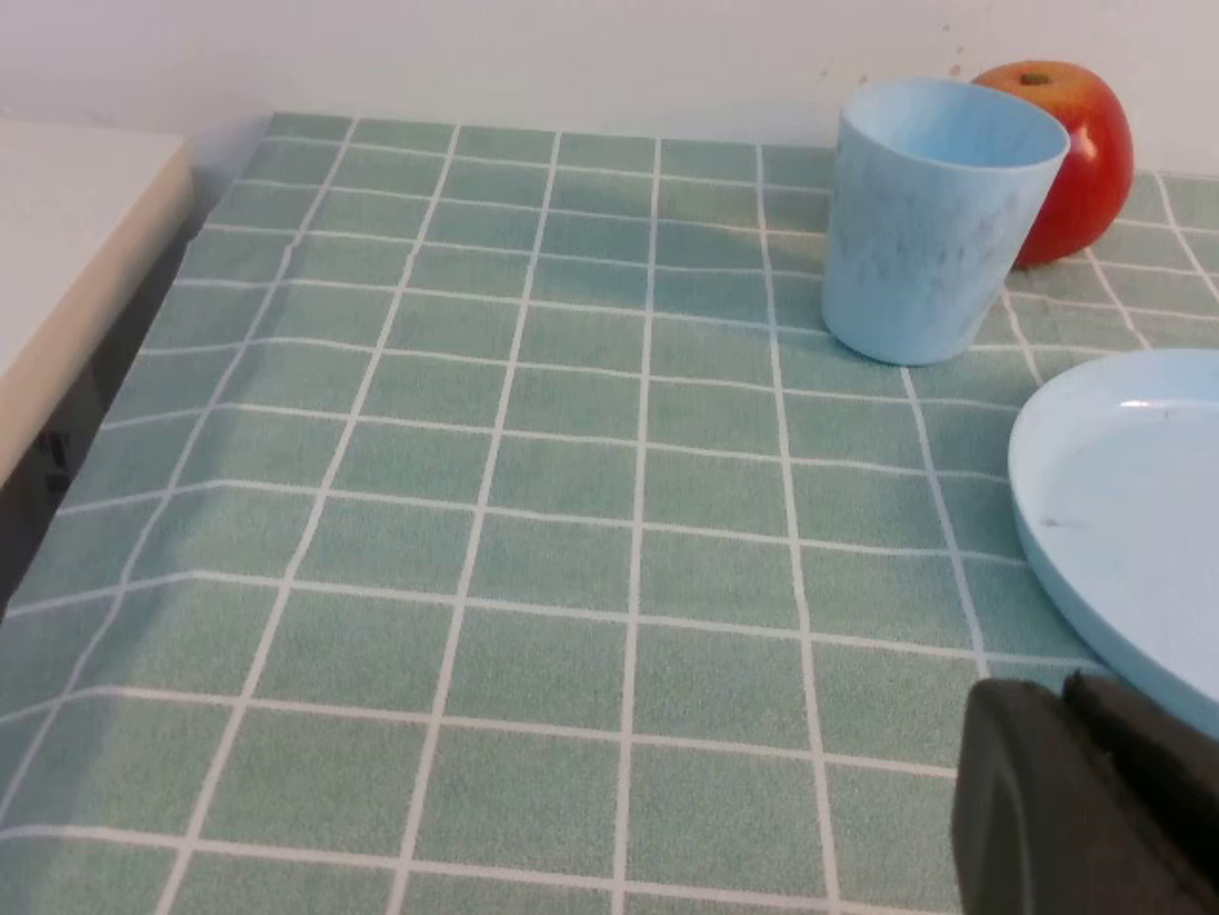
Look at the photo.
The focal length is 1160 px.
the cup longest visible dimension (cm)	10.9
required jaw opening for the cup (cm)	7.1
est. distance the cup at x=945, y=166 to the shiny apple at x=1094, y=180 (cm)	12.2
